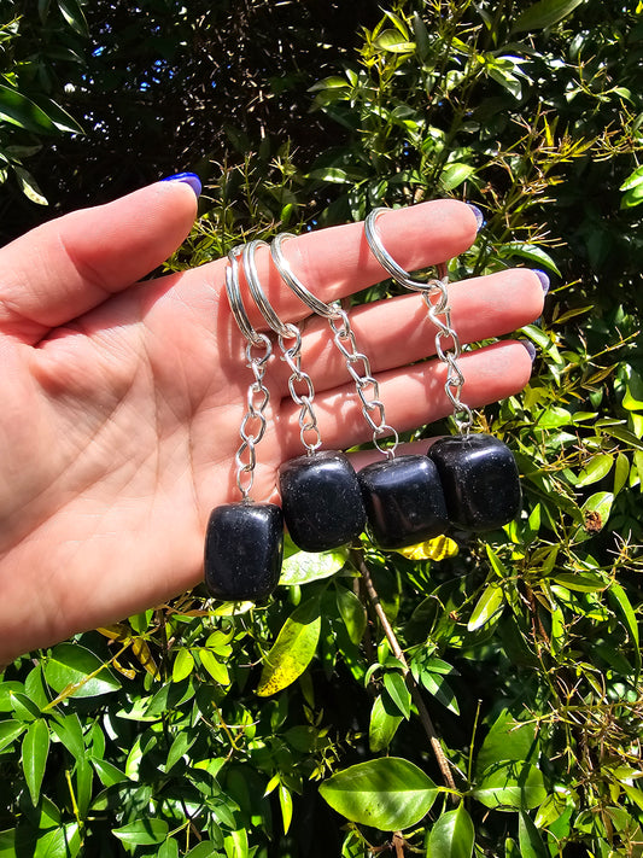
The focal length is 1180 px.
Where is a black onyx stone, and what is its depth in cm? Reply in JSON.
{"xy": [321, 501], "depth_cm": 29.8}
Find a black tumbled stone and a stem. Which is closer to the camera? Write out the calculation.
Black tumbled stone: at (244, 550), depth: about 29.5 cm
Stem: at (407, 672), depth: about 32.6 cm
Compare the depths: 29.5 < 32.6
Closer to the camera: black tumbled stone
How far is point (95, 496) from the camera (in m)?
0.317
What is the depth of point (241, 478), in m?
0.328
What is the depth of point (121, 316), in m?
0.312
